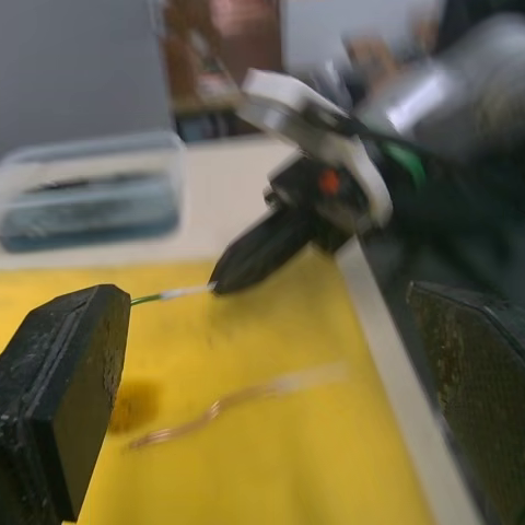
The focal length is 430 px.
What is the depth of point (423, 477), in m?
0.213
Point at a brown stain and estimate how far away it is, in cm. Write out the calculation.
Position in the image: (137, 394)
Opposite edges: (129, 431), (143, 380)
Apparent size = sqrt((143 - 129)^2 + (431 - 380)^2) = 53 px
Physical size ≈ 3.4 cm
Depth = focal length * physical size / apparent size = 430 * 3.4 / 53 = 27.6 cm
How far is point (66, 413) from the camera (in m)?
0.060
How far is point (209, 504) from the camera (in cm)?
20.7
